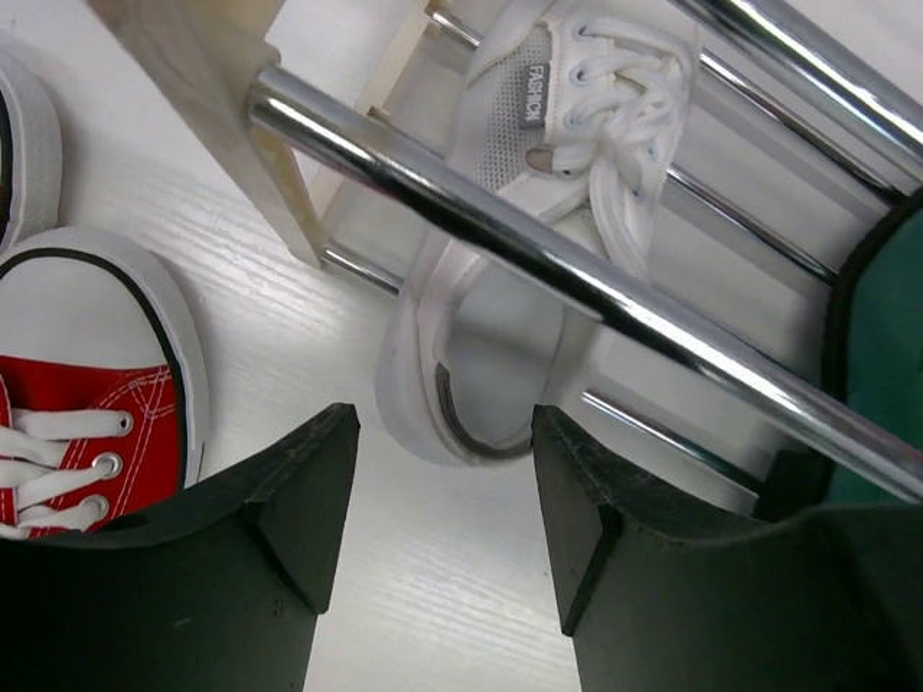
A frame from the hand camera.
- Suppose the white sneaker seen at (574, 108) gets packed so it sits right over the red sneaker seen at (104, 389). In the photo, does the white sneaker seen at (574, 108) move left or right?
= left
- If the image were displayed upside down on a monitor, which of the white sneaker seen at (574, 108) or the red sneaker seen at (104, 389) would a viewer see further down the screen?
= the white sneaker
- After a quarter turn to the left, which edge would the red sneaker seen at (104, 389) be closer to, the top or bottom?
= bottom
